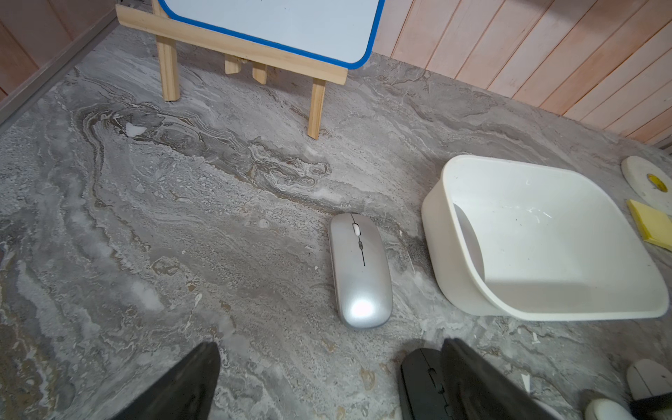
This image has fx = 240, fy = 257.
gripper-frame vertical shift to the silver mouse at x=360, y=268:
down 5.3 centimetres
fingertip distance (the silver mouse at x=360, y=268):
12.7 centimetres
